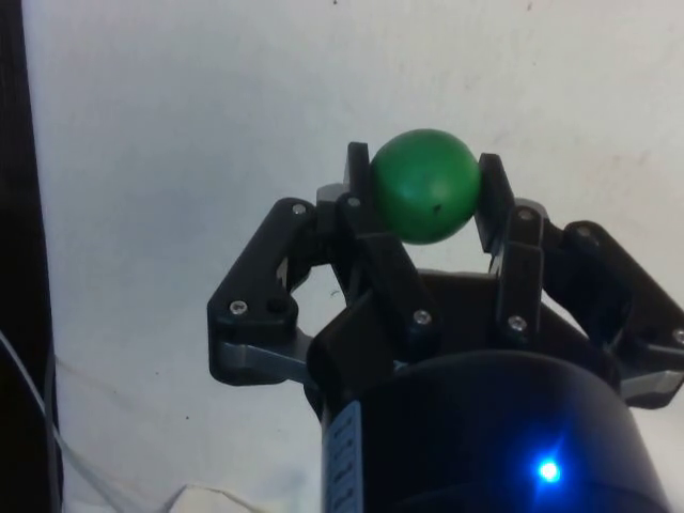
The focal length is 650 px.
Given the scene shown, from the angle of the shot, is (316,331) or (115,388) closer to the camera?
(316,331)

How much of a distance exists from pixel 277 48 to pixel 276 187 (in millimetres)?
98

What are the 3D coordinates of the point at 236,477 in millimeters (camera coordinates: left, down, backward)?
(110, 214, -669)

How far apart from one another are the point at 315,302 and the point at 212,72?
0.199 m

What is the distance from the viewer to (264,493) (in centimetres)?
68.3

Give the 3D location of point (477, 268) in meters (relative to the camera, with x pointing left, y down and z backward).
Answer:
(-0.102, 0.001, -0.498)

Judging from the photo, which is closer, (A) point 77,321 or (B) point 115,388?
(A) point 77,321

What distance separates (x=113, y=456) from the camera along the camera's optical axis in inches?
25.81

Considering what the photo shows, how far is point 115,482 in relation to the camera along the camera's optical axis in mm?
681

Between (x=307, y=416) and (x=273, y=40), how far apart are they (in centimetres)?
34.9

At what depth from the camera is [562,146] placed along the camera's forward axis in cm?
43.5

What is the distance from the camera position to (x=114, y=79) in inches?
16.48

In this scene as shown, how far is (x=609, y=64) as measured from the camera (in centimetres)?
40.1

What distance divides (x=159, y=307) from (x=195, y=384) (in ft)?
0.303

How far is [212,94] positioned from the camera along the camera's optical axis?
16.60 inches

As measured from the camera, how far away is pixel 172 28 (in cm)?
39.8

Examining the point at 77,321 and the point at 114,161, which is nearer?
the point at 114,161

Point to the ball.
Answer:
(423, 185)
